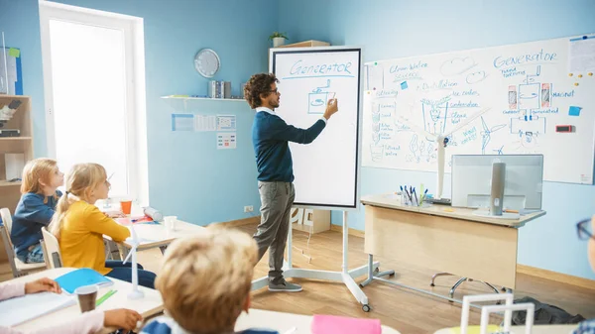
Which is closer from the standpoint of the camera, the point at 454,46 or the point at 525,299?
the point at 525,299

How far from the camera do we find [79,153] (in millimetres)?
4617

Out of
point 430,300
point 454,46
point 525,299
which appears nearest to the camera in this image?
point 525,299

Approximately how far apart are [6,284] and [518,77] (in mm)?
3919

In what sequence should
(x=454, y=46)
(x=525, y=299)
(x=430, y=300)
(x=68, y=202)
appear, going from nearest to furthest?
(x=68, y=202), (x=525, y=299), (x=430, y=300), (x=454, y=46)

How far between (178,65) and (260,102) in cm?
223

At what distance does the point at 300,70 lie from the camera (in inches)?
137

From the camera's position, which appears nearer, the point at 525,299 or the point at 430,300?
the point at 525,299

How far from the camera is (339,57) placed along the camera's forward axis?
3354mm

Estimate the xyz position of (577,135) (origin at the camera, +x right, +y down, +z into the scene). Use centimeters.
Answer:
(226, -26, 350)

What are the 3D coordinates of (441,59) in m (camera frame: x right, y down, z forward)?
(1.44, -1.07, 4.33)

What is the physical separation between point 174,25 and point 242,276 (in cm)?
462

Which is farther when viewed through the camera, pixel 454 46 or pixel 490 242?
pixel 454 46

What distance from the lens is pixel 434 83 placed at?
172 inches

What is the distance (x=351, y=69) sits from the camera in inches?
131

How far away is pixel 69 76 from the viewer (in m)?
4.45

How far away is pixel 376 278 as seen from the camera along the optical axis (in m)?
3.68

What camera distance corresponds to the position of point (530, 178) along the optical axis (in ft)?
9.01

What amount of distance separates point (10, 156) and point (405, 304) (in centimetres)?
345

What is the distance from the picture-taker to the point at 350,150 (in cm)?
339

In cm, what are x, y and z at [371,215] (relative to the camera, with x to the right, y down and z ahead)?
(59, 39, 348)

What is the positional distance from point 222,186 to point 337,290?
2.60m

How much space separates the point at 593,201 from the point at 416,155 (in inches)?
63.8
